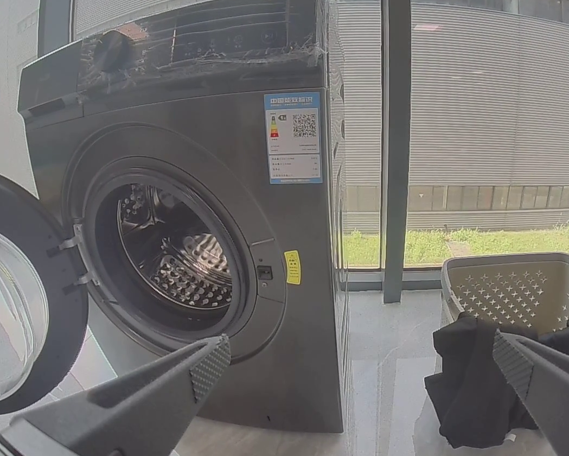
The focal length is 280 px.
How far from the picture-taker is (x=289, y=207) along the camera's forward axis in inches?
14.41

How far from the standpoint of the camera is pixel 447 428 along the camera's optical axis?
1.360 feet

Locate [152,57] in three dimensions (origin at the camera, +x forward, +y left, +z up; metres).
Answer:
(0.324, 0.182, 0.212)

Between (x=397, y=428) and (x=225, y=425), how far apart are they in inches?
16.49

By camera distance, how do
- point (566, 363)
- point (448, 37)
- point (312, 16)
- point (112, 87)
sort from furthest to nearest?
point (448, 37) → point (112, 87) → point (312, 16) → point (566, 363)

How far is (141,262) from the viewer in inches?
24.78

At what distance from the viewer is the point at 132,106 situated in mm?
362

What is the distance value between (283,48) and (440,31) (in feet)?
2.612

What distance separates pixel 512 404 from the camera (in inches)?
14.06

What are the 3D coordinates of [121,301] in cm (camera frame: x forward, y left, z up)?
(55.4, 33.6, -15.1)

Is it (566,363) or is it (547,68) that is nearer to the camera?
(566,363)

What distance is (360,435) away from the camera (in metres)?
0.574

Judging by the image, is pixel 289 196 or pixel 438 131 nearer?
pixel 289 196

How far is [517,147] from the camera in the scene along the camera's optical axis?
2.540 feet

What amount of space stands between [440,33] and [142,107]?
2.998 feet

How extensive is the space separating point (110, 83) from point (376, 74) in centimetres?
77.2

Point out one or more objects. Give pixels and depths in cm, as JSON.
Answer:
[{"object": "metal drum", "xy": [173, 258], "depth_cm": 69.7}]

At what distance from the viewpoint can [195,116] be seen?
34.6cm
